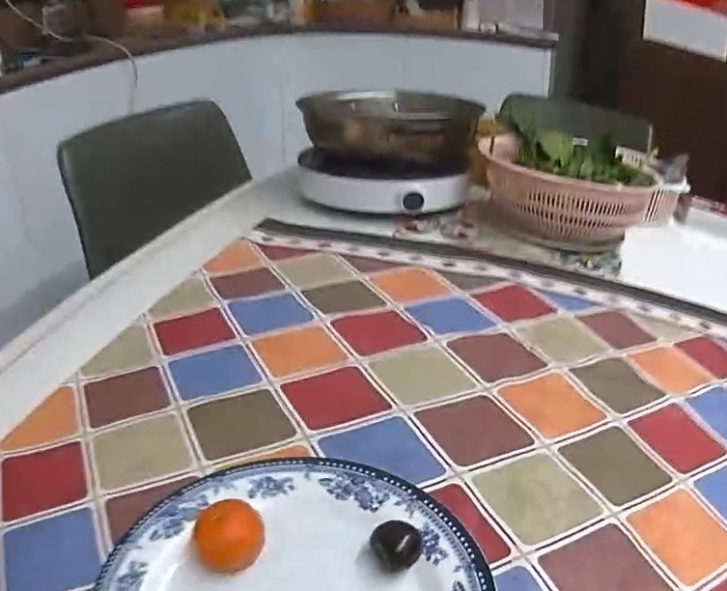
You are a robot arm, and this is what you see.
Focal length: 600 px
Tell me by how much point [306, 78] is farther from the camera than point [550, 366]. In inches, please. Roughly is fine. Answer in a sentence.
Point [306, 78] sits 58in further back.
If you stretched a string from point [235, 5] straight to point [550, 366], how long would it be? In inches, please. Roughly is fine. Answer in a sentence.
I get 84in.
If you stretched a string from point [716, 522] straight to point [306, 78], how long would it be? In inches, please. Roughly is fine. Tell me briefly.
Estimated: 75in.
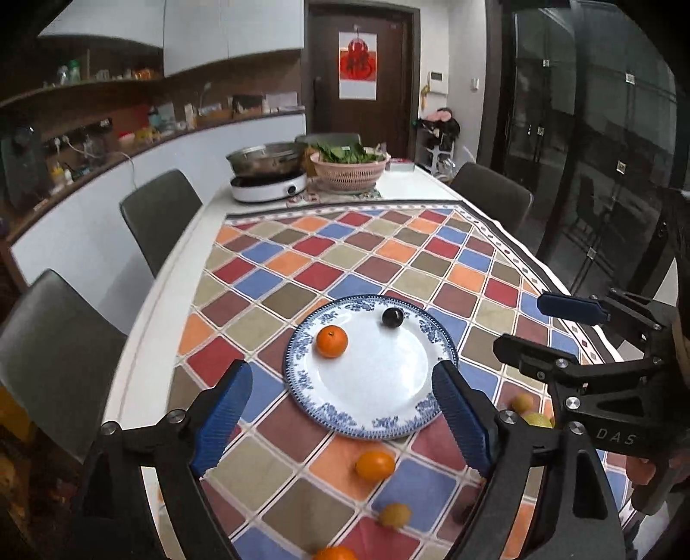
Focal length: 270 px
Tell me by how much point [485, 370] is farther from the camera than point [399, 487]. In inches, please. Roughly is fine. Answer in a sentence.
Point [485, 370] sits 4in further back.
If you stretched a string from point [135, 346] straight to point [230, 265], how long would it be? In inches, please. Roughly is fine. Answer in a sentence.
I get 10in.
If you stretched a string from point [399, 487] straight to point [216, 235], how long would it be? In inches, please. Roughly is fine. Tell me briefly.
Estimated: 25in.
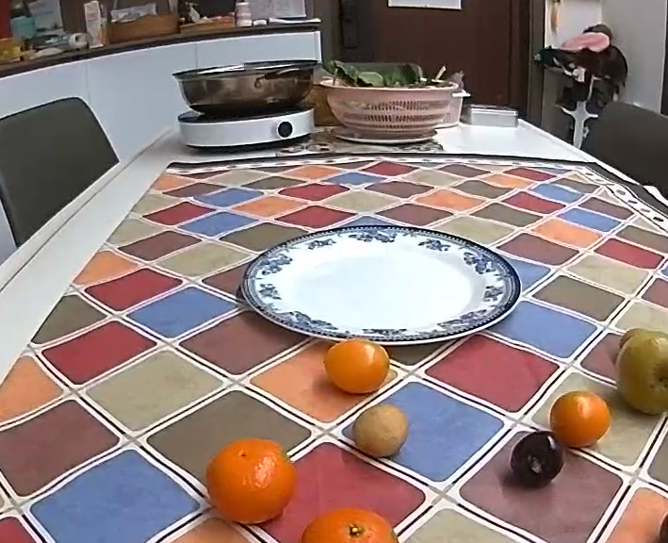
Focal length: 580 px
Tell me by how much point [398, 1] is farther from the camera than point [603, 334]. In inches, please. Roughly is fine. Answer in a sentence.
Point [398, 1] sits 79in further back.
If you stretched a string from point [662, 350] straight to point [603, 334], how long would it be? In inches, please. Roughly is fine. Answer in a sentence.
I get 4in.
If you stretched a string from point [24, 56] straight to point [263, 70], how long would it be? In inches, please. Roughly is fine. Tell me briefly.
Estimated: 58in.
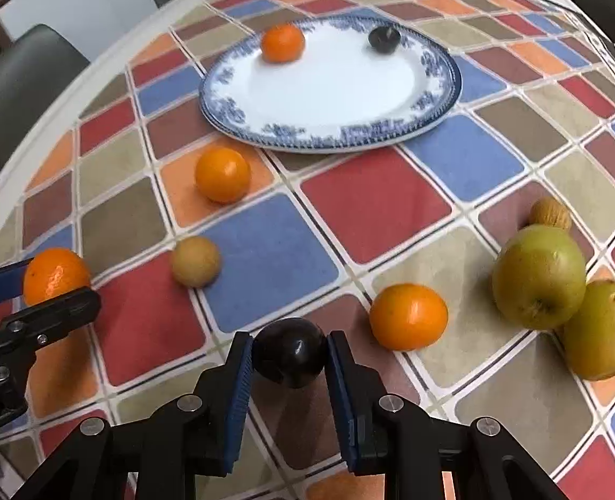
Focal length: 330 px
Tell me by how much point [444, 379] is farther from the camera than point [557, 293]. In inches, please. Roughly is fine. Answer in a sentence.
Point [444, 379] sits 1in further back.
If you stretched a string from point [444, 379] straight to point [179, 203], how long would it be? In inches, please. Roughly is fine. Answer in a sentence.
I get 7in.
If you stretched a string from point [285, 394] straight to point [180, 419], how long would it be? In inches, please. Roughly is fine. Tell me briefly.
Estimated: 3in.
